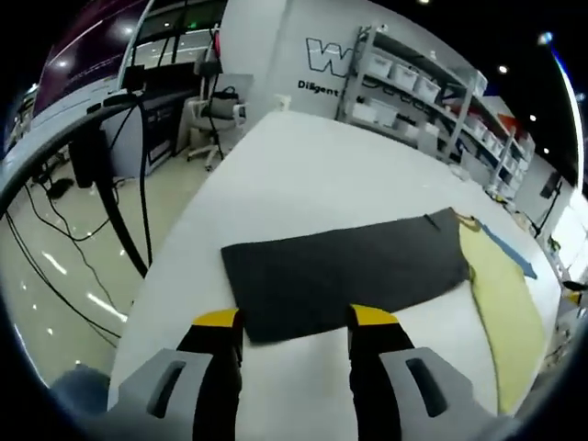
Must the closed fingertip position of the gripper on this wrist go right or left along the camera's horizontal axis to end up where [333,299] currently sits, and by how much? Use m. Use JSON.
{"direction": "right", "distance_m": 0.032}

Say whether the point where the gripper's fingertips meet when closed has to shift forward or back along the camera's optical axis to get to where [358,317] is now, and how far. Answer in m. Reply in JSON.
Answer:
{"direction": "back", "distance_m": 0.032}

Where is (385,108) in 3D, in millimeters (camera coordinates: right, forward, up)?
(1041, 1880, 1318)

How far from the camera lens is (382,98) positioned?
2091 mm

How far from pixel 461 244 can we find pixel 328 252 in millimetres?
268

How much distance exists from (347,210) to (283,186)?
0.096 meters

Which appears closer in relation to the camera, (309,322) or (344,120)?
(309,322)

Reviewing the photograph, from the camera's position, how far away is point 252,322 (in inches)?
4.76

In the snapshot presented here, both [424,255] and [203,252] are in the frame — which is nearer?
[203,252]

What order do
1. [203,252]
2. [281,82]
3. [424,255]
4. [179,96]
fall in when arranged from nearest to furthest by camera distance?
[203,252], [424,255], [179,96], [281,82]

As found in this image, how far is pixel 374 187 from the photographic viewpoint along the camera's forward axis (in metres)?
0.343

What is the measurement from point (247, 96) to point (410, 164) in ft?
5.765

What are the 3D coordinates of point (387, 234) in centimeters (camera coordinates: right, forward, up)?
(11.6, 23.5, -1.9)

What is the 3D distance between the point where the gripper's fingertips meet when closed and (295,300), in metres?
0.023

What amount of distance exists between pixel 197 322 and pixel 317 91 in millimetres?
2637

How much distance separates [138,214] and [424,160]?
73.71 inches

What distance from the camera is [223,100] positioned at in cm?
153.5

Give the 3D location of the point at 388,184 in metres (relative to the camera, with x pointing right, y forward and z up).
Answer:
(0.189, 0.373, 0.075)

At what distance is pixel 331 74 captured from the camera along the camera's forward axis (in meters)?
1.940

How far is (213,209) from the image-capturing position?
0.685ft

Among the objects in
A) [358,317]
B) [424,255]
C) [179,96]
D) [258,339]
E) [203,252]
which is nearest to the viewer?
[358,317]

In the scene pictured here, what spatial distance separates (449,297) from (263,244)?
227mm

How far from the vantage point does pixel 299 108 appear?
7.332ft

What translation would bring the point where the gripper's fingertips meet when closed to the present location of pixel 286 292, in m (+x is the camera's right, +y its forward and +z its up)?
(-0.007, 0.023, -0.007)

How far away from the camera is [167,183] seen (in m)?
1.475

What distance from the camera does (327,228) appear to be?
22.3cm

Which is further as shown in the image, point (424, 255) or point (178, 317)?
point (424, 255)
